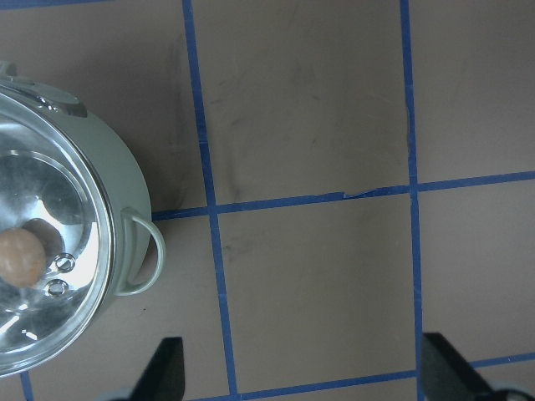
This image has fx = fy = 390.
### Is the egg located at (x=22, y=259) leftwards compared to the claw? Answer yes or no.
Yes

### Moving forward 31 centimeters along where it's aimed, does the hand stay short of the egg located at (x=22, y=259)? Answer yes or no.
No

